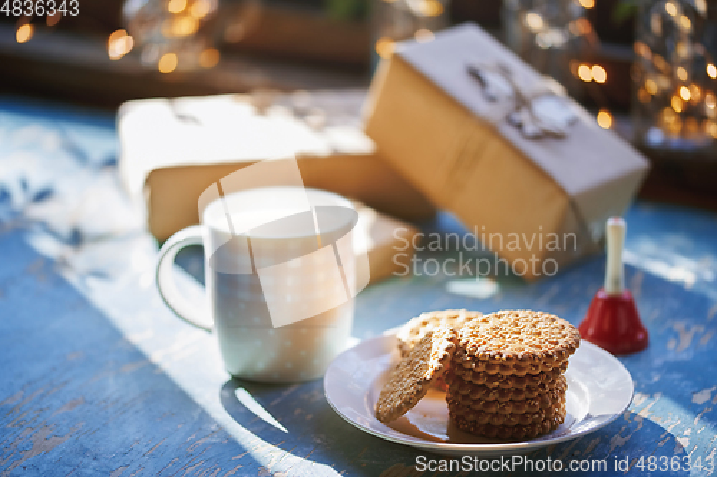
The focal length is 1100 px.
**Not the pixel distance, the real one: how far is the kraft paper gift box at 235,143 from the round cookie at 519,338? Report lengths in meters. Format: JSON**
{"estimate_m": 0.366}

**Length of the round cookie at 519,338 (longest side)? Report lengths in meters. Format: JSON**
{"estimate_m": 0.061}

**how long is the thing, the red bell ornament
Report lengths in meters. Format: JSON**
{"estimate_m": 0.083}

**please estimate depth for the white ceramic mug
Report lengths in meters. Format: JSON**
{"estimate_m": 0.606}

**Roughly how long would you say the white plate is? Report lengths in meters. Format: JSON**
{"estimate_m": 0.161}

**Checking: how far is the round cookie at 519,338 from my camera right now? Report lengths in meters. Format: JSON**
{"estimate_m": 0.564}

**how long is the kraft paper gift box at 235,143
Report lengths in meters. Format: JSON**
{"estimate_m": 0.249}

